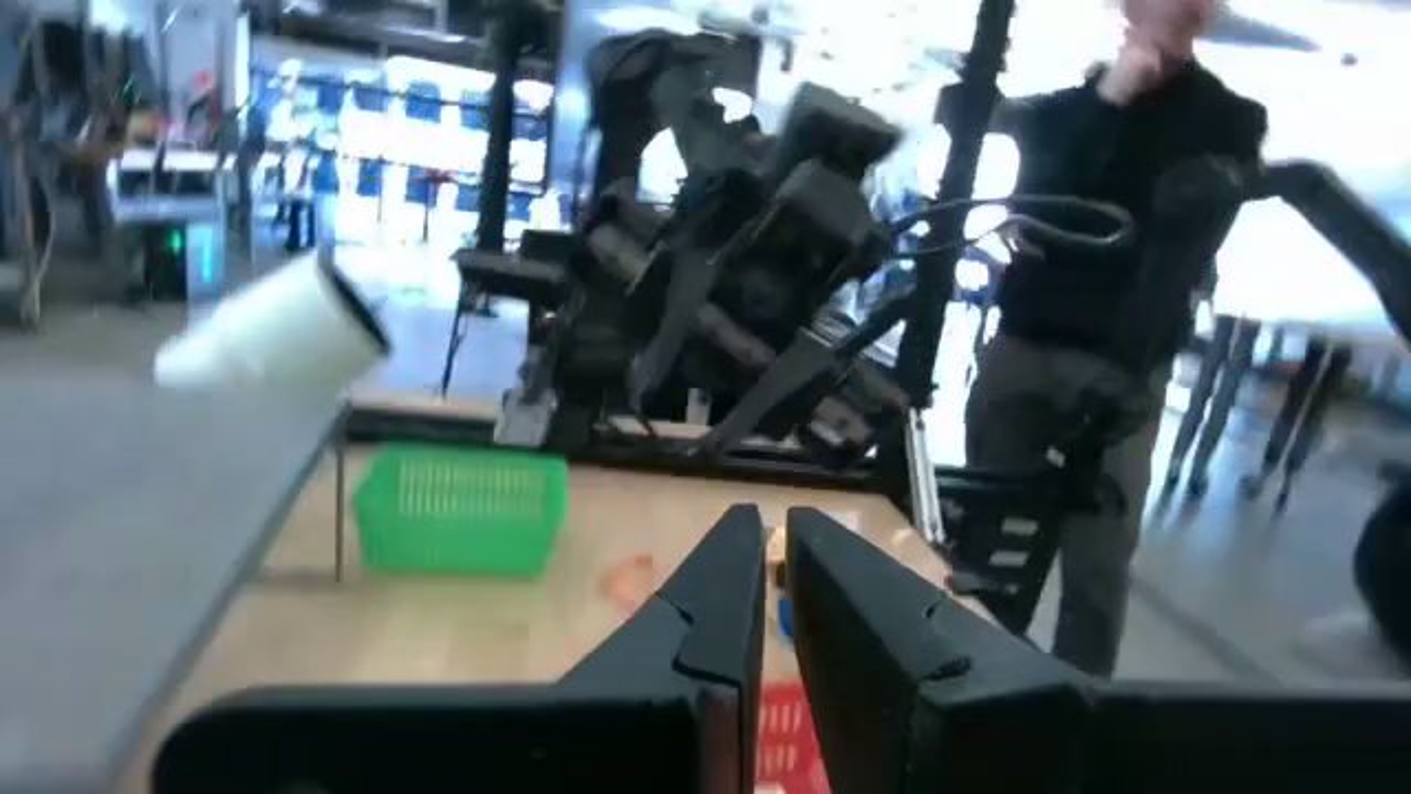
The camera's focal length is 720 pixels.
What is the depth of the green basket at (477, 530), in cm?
50.8
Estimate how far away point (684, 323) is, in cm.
32.4
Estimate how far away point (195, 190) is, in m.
4.204
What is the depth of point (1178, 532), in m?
2.788
